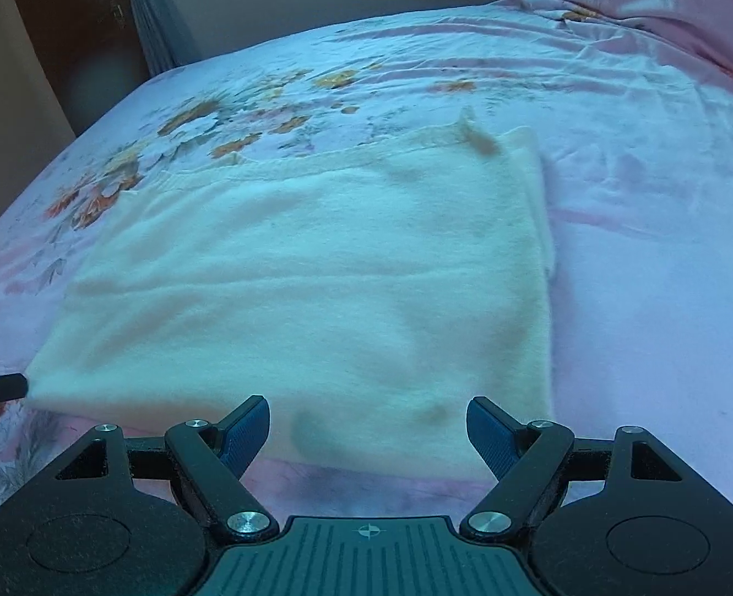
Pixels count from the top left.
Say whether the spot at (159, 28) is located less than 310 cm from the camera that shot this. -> yes
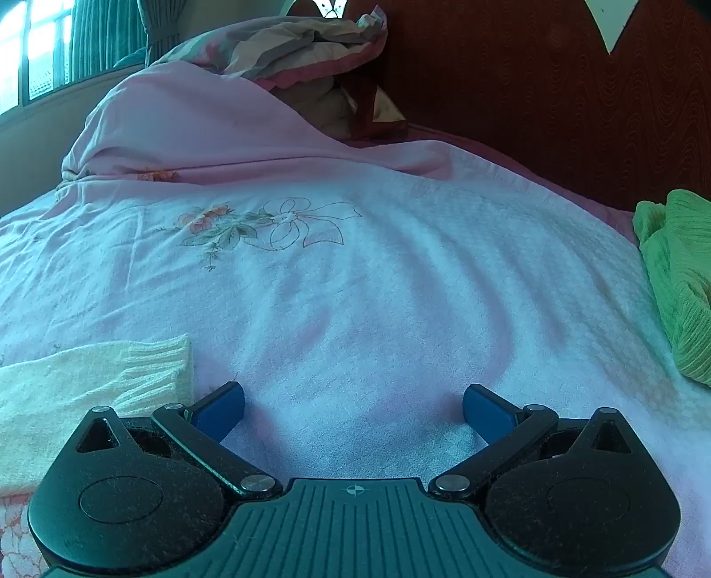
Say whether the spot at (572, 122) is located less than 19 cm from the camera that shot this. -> no
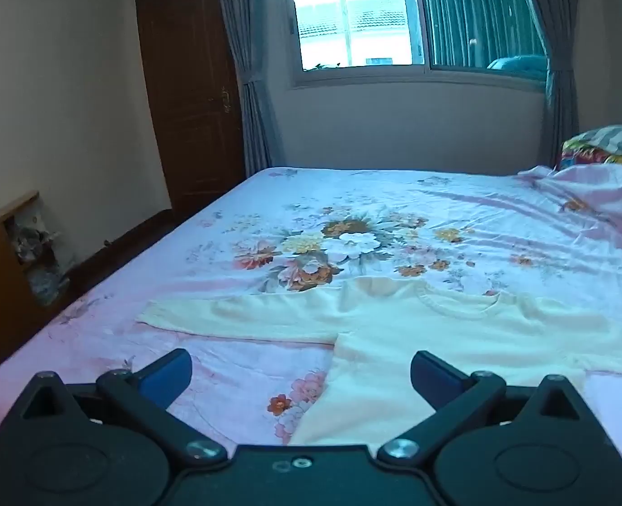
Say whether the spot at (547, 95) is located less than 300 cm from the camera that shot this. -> yes
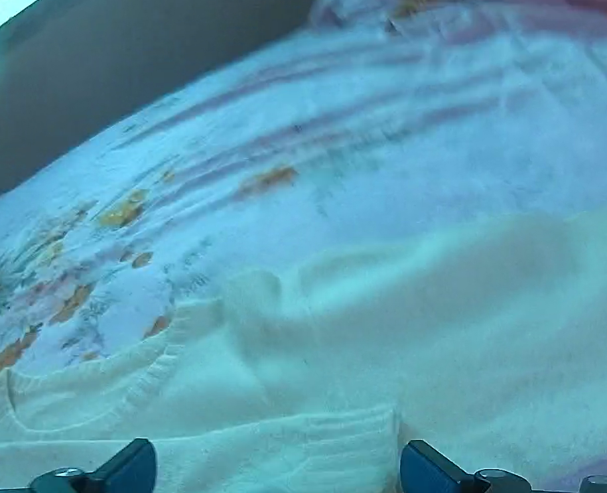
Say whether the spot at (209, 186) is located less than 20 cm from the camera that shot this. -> no
